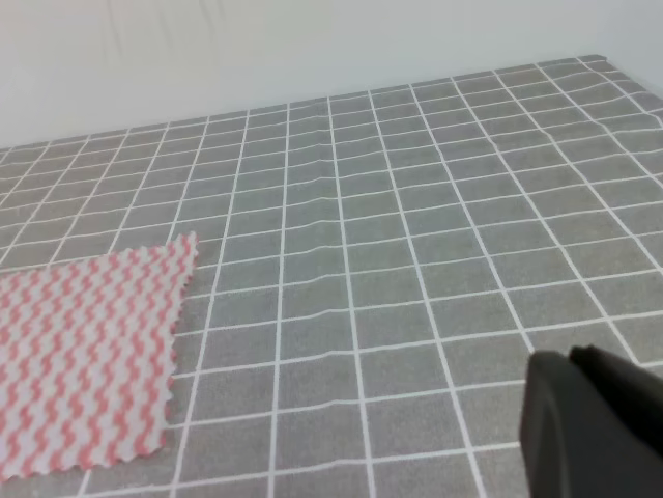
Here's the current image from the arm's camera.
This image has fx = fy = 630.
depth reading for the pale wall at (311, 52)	69.7 centimetres
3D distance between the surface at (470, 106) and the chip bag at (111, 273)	not visible
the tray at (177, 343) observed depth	tray not visible
